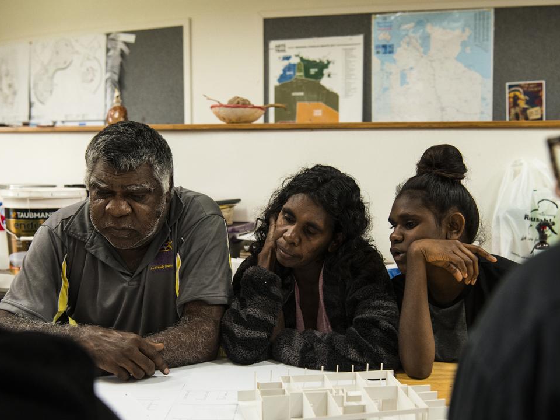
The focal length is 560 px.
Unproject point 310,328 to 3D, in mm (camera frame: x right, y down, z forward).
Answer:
(97, 384, 1820)

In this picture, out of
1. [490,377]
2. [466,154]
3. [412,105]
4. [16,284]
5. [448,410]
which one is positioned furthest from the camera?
[412,105]

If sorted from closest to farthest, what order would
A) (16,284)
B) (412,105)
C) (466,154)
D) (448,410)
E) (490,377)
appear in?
(490,377), (448,410), (16,284), (466,154), (412,105)

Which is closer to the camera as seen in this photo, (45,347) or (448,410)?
(45,347)

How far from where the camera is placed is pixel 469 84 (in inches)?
167

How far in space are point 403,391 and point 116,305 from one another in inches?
41.1

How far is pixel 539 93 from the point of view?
4.20 metres

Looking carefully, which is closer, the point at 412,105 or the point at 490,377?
the point at 490,377

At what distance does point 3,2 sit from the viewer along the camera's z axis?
18.2 ft

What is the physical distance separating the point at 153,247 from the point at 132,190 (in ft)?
0.73

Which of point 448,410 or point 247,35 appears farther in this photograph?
point 247,35

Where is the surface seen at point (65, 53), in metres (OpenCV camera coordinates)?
(-1.98, -1.44, 5.26)

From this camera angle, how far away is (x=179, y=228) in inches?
74.5

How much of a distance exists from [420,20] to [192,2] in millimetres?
1936

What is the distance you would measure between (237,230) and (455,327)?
1165 millimetres

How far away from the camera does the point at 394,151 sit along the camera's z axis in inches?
97.8

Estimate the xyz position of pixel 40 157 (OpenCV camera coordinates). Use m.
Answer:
(-1.20, -0.26, 2.87)

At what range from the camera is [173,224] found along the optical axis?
1889 mm

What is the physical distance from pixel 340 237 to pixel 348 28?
3.00 meters

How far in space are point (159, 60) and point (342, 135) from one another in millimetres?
2962

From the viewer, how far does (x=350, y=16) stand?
445 cm

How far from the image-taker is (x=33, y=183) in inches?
113

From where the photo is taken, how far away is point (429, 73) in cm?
432
